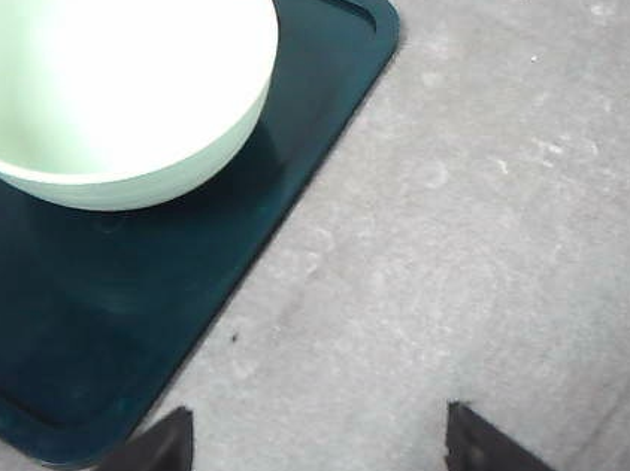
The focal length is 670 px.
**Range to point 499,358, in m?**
It's roughly 0.266 m from the lens.

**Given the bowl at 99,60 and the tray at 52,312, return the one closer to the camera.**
The tray is closer to the camera.

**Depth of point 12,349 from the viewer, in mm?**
That's 262 mm.

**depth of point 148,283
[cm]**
That's 27.6 cm.

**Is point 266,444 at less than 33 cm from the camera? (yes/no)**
yes

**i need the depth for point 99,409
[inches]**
It's roughly 9.9 in from the lens.

